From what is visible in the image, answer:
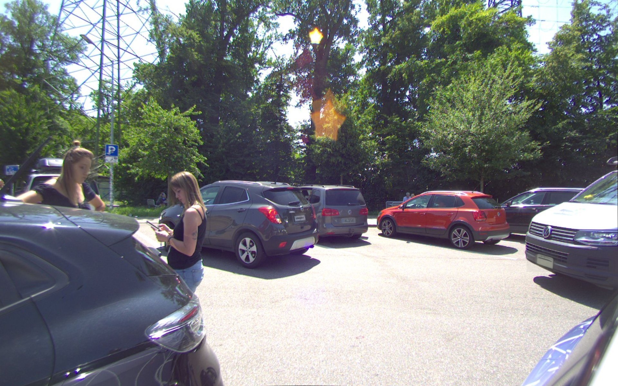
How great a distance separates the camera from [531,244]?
5.49 meters

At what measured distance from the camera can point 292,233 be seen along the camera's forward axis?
6.10 meters

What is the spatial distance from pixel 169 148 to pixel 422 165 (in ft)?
56.4

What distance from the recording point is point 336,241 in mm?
9209

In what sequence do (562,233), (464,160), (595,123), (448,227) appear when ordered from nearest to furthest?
1. (562,233)
2. (448,227)
3. (464,160)
4. (595,123)

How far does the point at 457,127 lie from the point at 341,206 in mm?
12657

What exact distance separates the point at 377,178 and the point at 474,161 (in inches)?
338

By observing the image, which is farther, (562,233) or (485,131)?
(485,131)

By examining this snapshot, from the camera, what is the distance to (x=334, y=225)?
870 cm

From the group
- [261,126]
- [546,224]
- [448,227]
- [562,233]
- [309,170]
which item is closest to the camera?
[562,233]

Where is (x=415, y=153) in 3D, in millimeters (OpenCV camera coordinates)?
(8505, -2651, 24583)

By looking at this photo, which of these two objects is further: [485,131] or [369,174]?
[369,174]

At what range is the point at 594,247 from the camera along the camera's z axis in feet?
13.9

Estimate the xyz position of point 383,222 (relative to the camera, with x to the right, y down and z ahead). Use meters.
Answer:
(2.59, 1.04, 10.54)

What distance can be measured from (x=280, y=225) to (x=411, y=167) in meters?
20.3

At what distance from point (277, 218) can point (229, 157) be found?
21355 millimetres

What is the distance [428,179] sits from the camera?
23538 mm

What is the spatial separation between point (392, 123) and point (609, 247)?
21.8 m

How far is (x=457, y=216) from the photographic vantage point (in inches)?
330

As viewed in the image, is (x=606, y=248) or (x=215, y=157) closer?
(x=606, y=248)

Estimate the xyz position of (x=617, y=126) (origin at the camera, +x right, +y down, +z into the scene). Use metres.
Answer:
(20.22, -3.93, 20.64)

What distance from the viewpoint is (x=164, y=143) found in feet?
60.8

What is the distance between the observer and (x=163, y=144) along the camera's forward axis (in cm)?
1857
